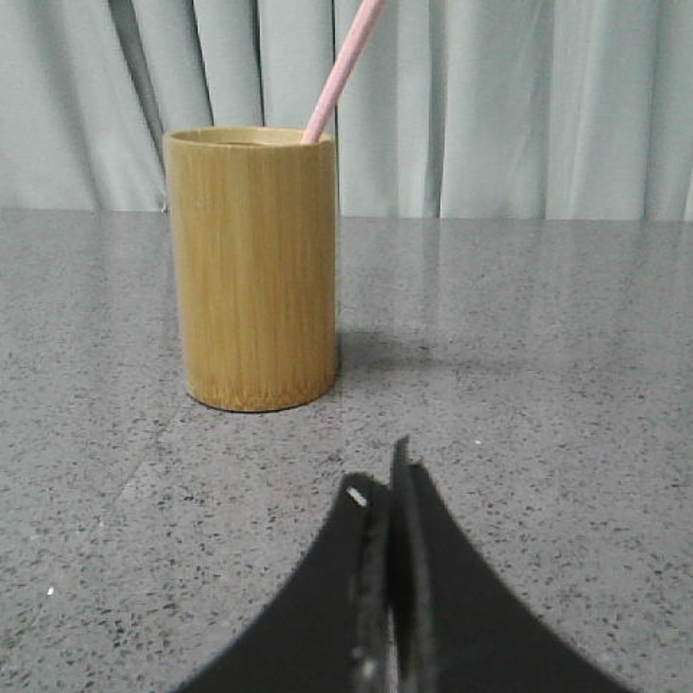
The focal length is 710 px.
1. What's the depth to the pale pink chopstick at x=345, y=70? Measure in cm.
31.7 cm
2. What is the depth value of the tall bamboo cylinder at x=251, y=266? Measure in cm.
32.6 cm
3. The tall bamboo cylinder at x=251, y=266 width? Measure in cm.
7.6 cm
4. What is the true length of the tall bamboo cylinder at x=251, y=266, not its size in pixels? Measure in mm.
150 mm
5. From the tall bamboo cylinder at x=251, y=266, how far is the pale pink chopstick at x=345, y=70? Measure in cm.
9.7 cm
